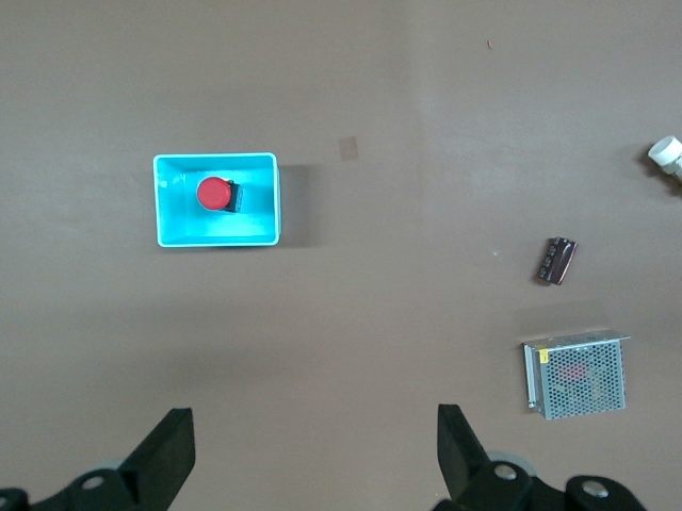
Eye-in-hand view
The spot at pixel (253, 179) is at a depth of 54.9 cm.
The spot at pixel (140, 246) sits 55.4 cm from the camera.
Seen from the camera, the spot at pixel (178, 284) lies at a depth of 56.0 cm.
